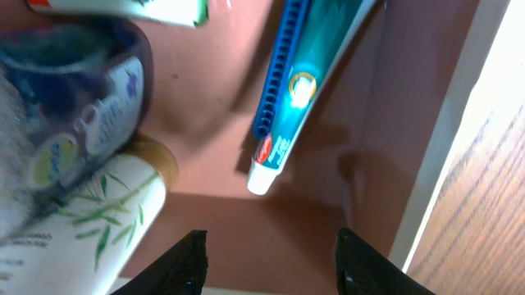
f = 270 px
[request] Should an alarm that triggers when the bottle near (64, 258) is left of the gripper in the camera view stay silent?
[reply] no
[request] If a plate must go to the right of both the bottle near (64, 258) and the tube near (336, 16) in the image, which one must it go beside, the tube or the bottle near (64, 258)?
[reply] the tube
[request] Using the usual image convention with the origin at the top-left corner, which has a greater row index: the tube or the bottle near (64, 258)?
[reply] the bottle
